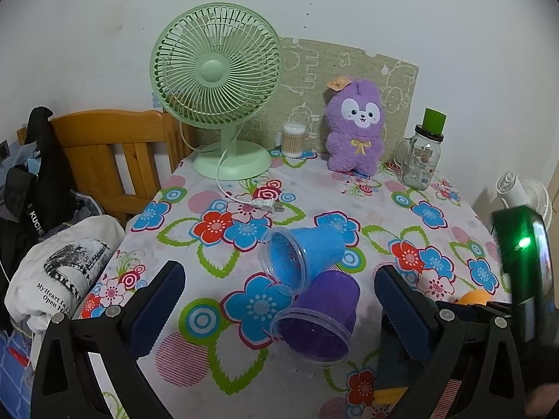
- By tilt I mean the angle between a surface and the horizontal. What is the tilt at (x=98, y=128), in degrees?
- 89 degrees
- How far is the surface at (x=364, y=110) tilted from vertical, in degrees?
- 37 degrees
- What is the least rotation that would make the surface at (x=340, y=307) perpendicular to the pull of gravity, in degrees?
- 25 degrees
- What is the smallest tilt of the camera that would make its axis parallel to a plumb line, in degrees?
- 52 degrees
